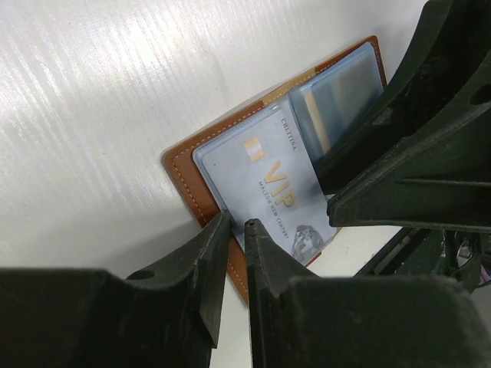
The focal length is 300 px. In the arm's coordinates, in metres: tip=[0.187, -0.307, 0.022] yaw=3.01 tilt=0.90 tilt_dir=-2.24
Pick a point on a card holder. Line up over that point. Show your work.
Card holder: at (188, 165)
Going straight down, the gripper lands at: (232, 224)
Gap right in the picture ≈ -0.021 m
Gap up in the picture ≈ 0.030 m
Picture right, in the arm's axes = (cos(yaw), sin(yaw)) = (cos(3.01), sin(3.01)) = (-0.991, 0.131)
Picture up, in the arm's axes = (-sin(yaw), cos(yaw)) = (-0.131, -0.991)
Move = gap right × picture right + gap up × picture up = -0.021 × (-0.991, 0.131) + 0.030 × (-0.131, -0.991) = (0.017, -0.032) m
New position = tip + move = (0.187, -0.307) + (0.017, -0.032) = (0.204, -0.339) m
Length of the move = √(0.017² + (-0.032)²) = 0.036 m
Lined up before the move (within 0.02 m)? 0.036 ≥ 0.02, so no
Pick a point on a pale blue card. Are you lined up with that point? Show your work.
Pale blue card: at (268, 185)
Going straight down, the gripper lands at: (232, 224)
Gap right in the picture ≈ 0.021 m
Gap up in the picture ≈ 0.019 m
Picture right, in the arm's axes = (cos(yaw), sin(yaw)) = (cos(3.01), sin(3.01)) = (-0.991, 0.131)
Picture up, in the arm's axes = (-sin(yaw), cos(yaw)) = (-0.131, -0.991)
Move = gap right × picture right + gap up × picture up = 0.021 × (-0.991, 0.131) + 0.019 × (-0.131, -0.991) = (-0.023, -0.016) m
New position = tip + move = (0.187, -0.307) + (-0.023, -0.016) = (0.164, -0.323) m
Length of the move = √((-0.023)² + (-0.016)²) = 0.028 m
Lined up (within 0.02 m)? 0.028 ≥ 0.02, so no
